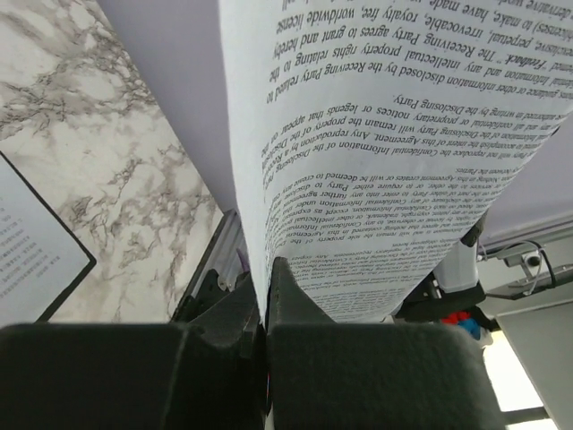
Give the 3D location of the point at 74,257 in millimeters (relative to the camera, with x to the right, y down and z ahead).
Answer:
(-249, 44, 404)

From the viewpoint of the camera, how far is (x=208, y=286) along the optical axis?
0.639m

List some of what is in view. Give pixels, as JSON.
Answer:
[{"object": "sheet", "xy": [376, 134]}]

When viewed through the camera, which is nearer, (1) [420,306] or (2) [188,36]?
(1) [420,306]

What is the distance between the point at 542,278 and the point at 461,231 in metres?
0.606

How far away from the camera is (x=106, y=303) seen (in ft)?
1.407

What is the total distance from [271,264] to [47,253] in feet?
1.156

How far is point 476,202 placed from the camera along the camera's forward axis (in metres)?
0.182

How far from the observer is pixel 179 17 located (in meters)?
0.630

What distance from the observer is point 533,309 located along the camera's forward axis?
110.98 inches

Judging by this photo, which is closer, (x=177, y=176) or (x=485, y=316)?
(x=177, y=176)

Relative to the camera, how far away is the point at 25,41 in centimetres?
43.9

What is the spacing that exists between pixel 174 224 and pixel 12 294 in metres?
0.298

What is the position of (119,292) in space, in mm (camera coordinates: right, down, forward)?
(-221, 95, 453)

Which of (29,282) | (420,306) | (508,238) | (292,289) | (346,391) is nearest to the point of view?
(346,391)

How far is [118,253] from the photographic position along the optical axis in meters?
0.473

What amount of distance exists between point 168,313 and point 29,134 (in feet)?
0.974

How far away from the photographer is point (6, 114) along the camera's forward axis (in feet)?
1.262
